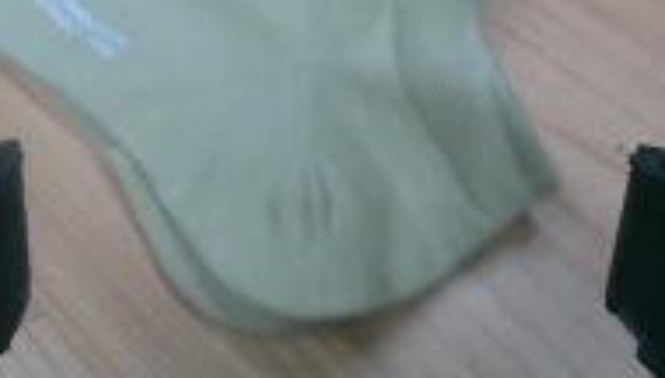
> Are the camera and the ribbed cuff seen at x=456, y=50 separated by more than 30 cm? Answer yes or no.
no
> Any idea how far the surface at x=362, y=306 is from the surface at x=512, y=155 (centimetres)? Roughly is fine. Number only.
4
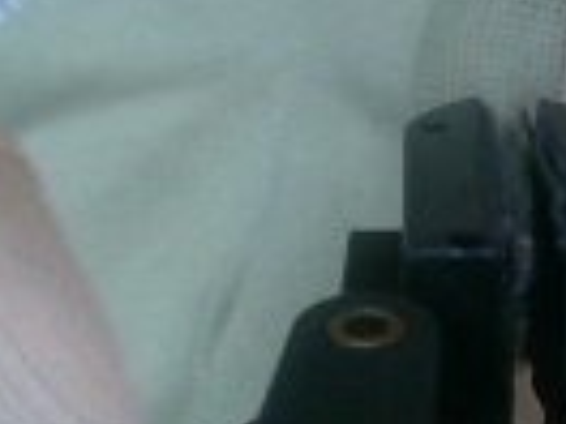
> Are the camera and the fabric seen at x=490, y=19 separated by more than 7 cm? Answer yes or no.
yes
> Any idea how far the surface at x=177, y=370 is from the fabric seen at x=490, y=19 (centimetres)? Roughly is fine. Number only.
5
